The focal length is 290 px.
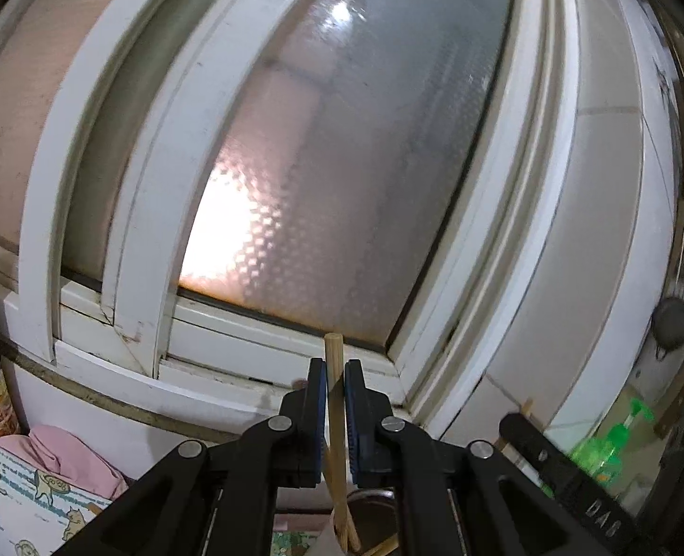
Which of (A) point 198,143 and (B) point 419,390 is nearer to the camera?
(A) point 198,143

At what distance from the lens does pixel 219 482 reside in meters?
0.06

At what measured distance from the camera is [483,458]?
6.2cm

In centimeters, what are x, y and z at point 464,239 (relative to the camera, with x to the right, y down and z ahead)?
(13.0, -4.2, 28.9)

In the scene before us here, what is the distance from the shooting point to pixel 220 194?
0.23 m

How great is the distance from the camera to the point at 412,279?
31.4cm

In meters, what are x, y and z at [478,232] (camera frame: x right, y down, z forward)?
(0.149, -0.051, 0.289)

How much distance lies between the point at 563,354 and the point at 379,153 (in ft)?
0.83

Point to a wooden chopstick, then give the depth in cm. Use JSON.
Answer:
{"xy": [339, 440], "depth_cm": 11.0}

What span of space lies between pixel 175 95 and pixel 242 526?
0.22 meters

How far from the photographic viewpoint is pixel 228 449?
2.68 inches

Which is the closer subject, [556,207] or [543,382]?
[543,382]

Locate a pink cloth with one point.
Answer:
(69, 463)

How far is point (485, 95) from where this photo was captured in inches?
10.70

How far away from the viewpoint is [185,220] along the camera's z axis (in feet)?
0.56

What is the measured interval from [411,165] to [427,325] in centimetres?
17.0

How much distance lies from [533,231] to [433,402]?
0.21m

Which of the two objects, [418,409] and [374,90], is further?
[418,409]

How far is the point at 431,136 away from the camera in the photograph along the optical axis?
10.68 inches
